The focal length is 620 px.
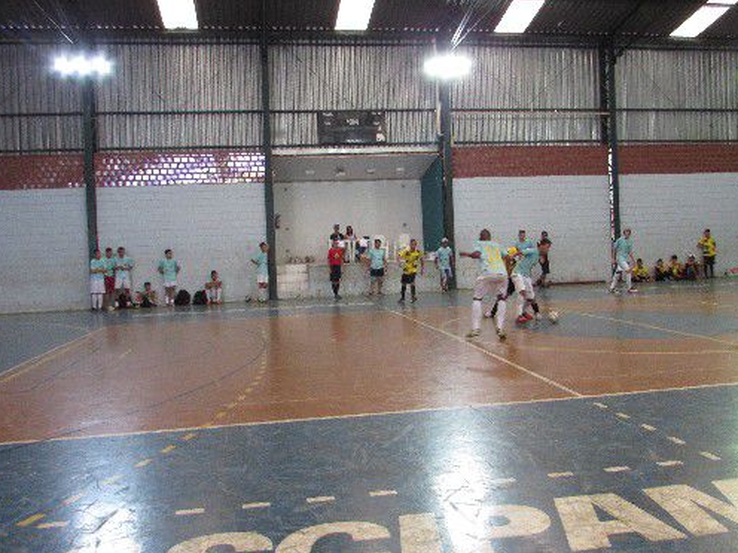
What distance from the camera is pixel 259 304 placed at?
22.3 meters

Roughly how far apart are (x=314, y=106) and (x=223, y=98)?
353cm

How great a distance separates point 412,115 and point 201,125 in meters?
8.38

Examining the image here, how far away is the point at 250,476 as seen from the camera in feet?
14.1

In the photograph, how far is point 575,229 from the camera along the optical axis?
85.0 feet

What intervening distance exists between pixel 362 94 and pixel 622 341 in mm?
17354

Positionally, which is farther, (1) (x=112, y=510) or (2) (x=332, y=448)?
(2) (x=332, y=448)

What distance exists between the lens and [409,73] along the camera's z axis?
2467cm

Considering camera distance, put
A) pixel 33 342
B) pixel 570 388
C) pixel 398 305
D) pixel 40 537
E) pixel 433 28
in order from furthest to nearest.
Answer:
pixel 433 28, pixel 398 305, pixel 33 342, pixel 570 388, pixel 40 537

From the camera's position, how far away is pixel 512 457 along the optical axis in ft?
14.8

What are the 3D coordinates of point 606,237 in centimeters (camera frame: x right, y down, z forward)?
(1004, -168, 2613)

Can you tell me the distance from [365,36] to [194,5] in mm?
6534

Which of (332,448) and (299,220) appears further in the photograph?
(299,220)

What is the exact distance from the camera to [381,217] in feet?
88.0

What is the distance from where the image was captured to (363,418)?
18.9 ft

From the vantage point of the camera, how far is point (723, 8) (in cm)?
2357

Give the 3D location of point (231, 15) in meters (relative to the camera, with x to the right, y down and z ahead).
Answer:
(-4.99, -9.47, 22.04)

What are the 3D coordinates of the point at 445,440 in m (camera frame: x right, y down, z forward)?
(0.61, 1.31, 4.97)

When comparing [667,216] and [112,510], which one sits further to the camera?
[667,216]

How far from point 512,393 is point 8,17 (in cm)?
2258

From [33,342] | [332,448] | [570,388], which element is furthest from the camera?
[33,342]

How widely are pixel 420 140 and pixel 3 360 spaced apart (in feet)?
59.0

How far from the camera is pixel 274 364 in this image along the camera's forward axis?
8938 mm
